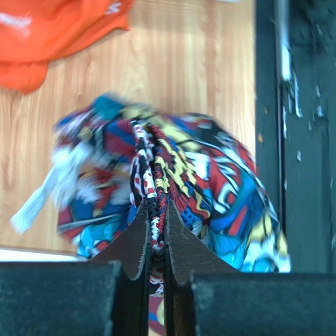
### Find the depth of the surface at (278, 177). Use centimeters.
43.1 cm

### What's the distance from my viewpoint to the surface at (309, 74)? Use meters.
0.442 m

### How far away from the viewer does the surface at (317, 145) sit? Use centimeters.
42.7 cm

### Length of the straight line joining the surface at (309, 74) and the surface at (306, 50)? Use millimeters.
38 mm

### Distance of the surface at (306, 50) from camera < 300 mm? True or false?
false

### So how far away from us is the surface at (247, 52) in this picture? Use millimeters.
453 mm

